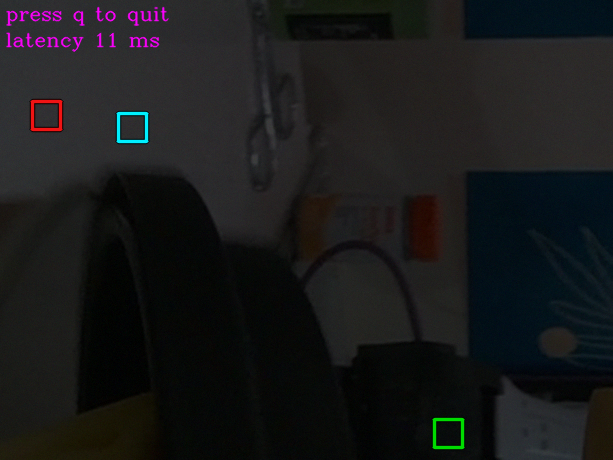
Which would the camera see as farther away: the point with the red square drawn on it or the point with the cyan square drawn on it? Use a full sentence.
Measured from the camera, the farther of the point with the red square drawn on it and the point with the cyan square drawn on it is the point with the cyan square drawn on it.
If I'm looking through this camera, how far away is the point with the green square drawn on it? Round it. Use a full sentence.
The distance between the lens and the point with the green square drawn on it is 18 in.
